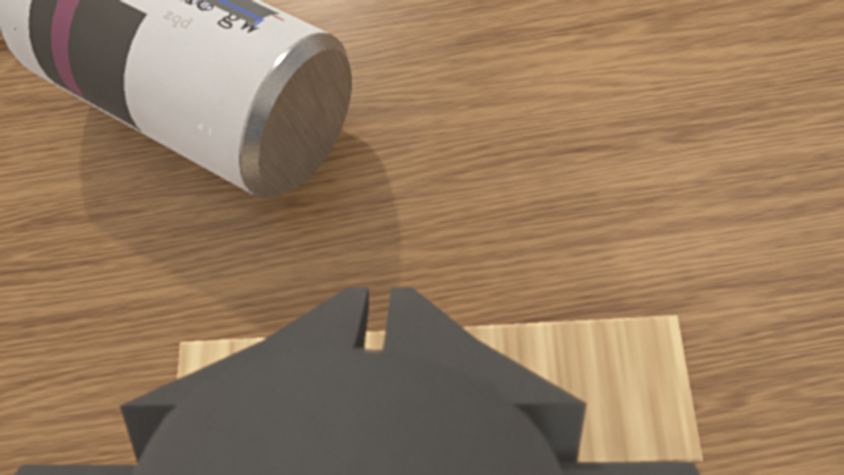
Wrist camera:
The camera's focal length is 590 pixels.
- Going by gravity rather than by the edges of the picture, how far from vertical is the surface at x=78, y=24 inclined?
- 62 deg
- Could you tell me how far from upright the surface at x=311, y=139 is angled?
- 0 deg
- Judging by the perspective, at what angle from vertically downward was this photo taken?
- 18 deg
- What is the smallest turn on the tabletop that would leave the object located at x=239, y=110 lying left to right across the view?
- 30 deg
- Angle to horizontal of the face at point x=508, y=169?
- 0 deg
